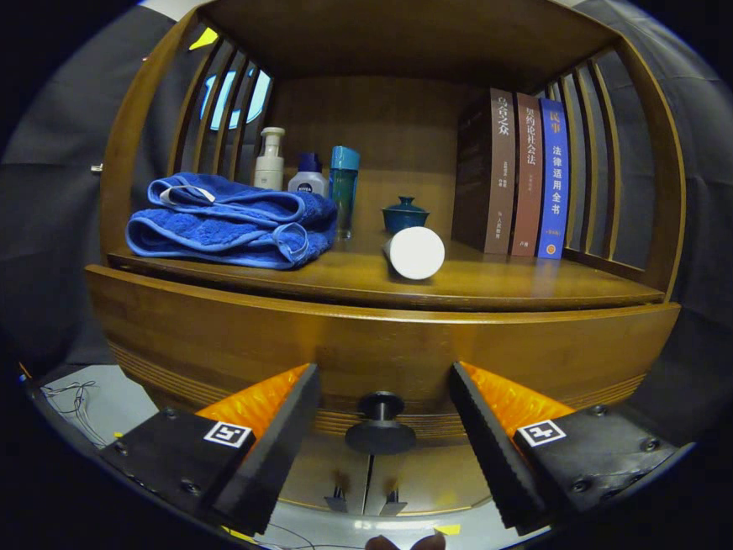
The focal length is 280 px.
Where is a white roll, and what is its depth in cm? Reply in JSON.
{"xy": [413, 250], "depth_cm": 17.7}
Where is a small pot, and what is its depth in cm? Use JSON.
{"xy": [403, 216], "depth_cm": 37.6}
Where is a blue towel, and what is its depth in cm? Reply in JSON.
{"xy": [219, 220], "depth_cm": 18.3}
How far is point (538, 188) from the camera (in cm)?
31.2
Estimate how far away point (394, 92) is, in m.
0.439
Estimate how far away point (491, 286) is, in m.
0.180
